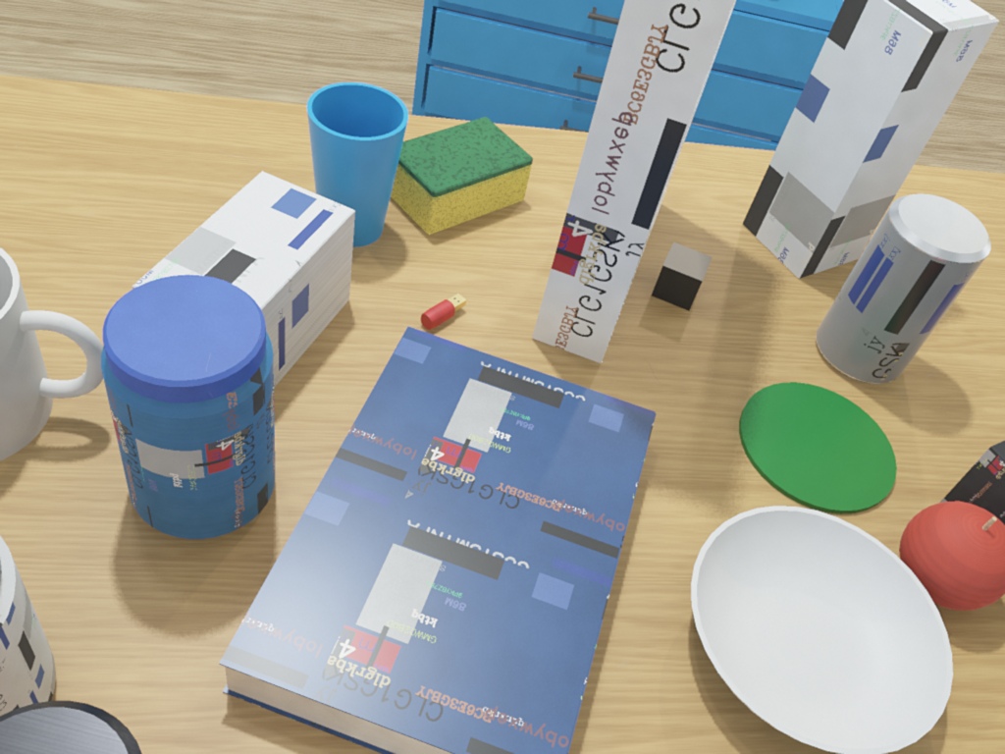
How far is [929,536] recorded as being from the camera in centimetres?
52.4

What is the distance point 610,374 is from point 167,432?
304 millimetres

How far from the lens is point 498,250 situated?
69.3 centimetres

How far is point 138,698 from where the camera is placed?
43.9 cm

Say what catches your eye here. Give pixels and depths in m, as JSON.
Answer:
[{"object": "sponge", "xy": [459, 174], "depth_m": 0.679}, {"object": "box", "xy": [863, 126], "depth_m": 0.640}]

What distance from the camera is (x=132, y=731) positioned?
1.405ft

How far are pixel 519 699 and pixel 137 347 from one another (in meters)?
0.235

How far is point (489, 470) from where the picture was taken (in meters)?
0.519

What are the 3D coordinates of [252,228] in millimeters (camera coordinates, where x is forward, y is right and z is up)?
(550, -146, 87)

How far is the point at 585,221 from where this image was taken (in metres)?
0.558

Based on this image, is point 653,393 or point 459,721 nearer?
point 459,721

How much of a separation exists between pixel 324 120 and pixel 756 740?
463 mm

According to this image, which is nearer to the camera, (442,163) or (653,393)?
(653,393)

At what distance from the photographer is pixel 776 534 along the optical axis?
54.2cm

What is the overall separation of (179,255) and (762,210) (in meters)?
0.447

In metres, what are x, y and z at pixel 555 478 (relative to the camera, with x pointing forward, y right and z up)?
(0.523, 0.029, -0.057)

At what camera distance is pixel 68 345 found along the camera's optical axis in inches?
22.38
